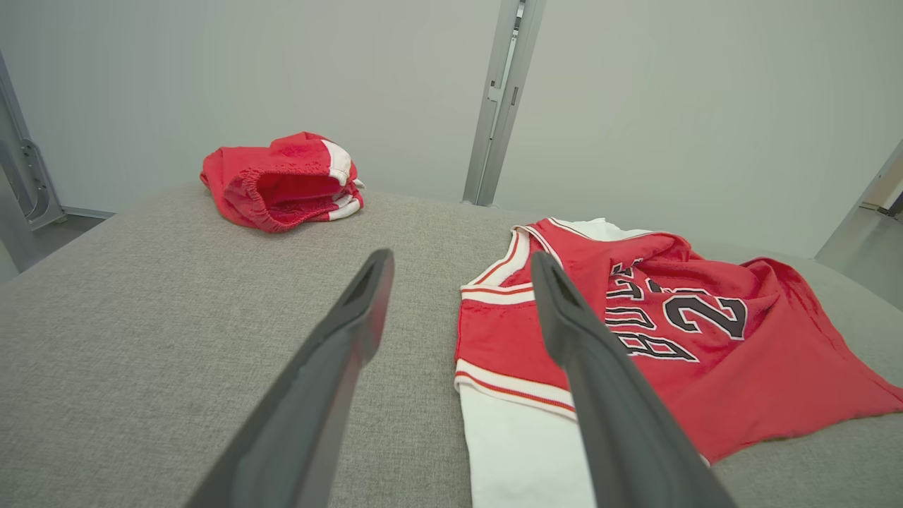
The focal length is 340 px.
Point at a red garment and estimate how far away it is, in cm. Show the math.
Pixel: (280, 185)
Endpoints: (213, 197), (355, 169)
Apparent size = sqrt((355 - 213)^2 + (197 - 169)^2) = 145 px
Real size ≈ 14.7 cm
Depth = focal length * real size / apparent size = 340 * 14.7 / 145 = 34.5 cm
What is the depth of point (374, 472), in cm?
17.6
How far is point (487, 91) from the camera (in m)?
0.689
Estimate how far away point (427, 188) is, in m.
0.789
